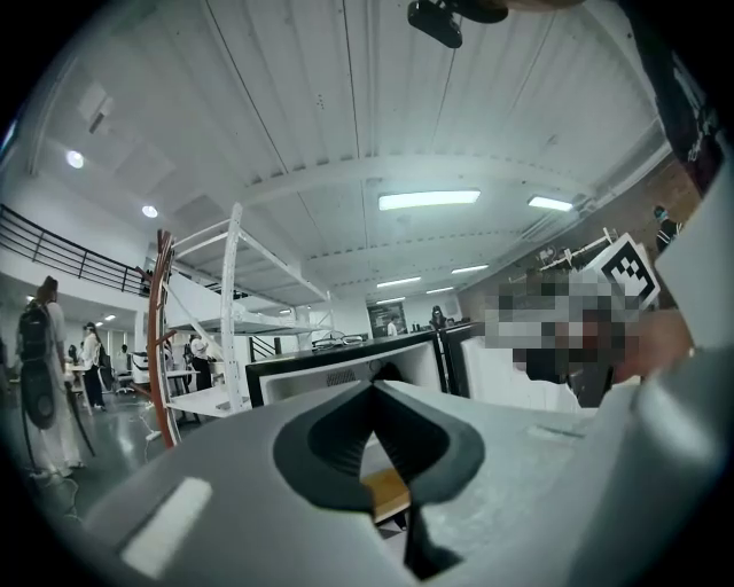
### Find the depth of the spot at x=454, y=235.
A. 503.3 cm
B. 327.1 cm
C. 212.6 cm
B

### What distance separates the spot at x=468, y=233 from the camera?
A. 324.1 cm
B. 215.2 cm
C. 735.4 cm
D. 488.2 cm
A

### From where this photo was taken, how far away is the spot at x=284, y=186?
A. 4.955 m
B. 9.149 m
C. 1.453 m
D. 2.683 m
C

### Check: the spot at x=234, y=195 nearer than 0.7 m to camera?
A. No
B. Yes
A

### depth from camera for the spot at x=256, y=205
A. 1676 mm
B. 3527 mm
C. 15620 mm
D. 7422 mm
A

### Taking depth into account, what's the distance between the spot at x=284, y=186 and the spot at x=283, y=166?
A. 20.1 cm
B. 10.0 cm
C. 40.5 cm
A

